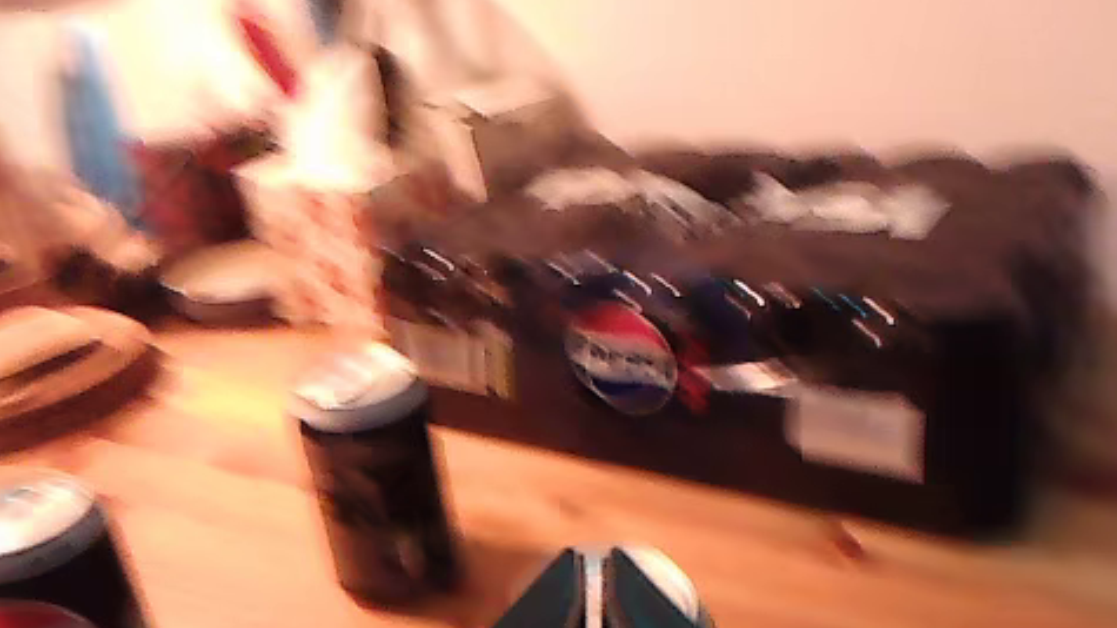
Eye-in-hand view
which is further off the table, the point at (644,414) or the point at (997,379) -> point at (997,379)
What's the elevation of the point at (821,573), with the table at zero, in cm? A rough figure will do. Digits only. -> 0
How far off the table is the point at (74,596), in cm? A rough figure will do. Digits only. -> 9
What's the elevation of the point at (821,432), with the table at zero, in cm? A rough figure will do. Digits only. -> 5
